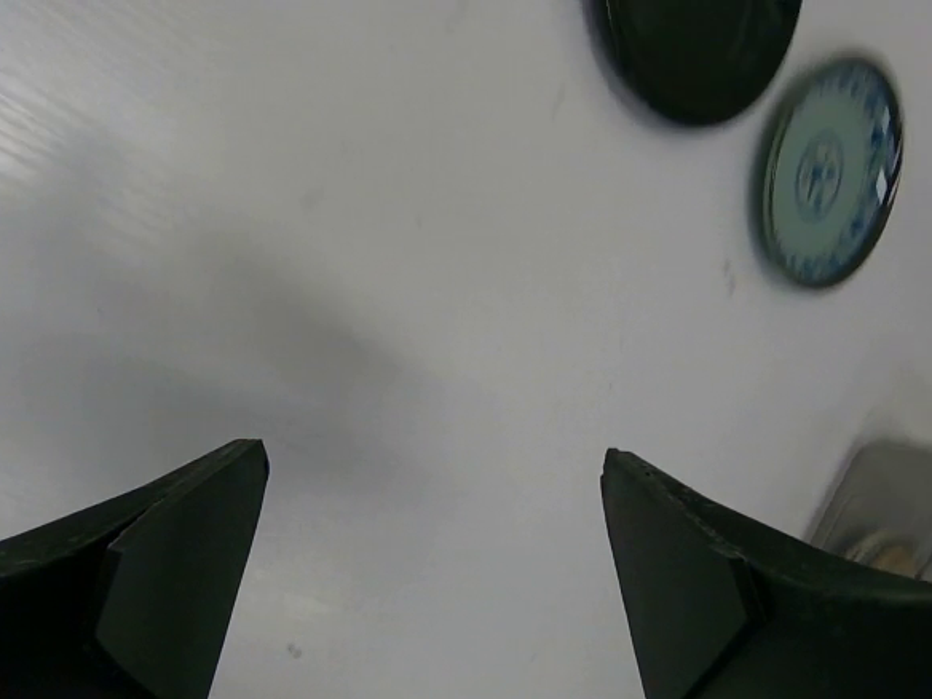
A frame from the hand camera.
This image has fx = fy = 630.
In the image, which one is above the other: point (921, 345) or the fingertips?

Point (921, 345)

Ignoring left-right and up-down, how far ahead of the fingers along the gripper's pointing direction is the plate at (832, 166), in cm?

About 31 cm

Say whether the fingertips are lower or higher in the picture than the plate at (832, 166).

Lower

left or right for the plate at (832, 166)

Right

